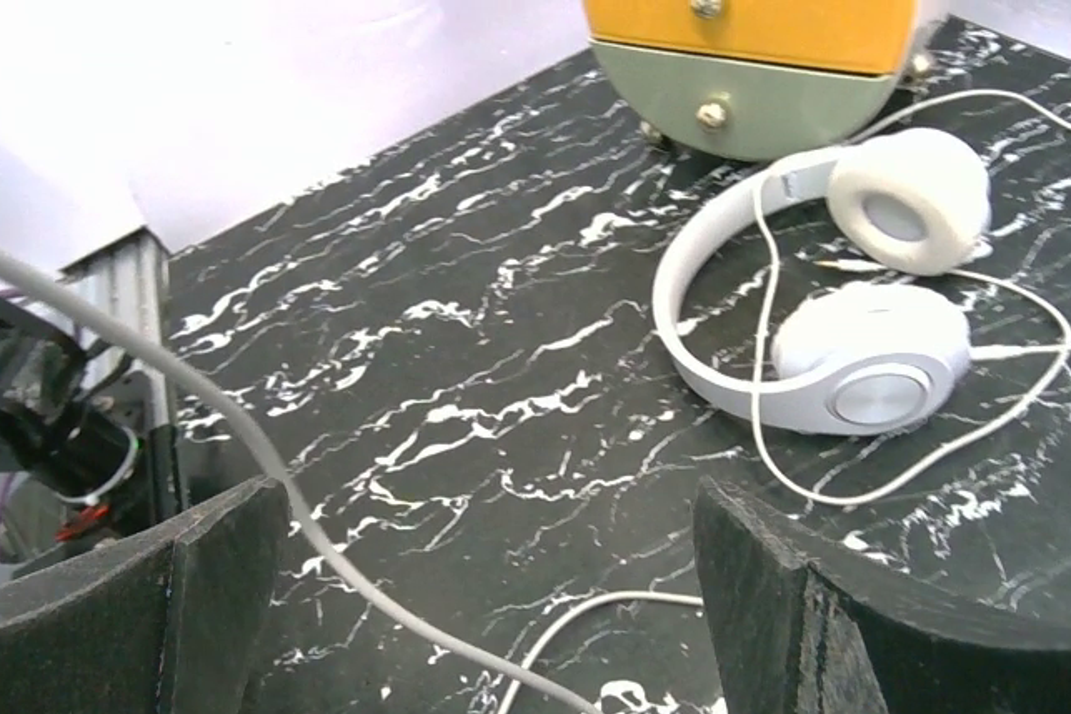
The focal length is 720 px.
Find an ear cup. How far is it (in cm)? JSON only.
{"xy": [911, 208], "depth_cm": 40.4}
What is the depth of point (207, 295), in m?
0.645
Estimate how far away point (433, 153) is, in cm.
68.1
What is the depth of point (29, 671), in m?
0.071
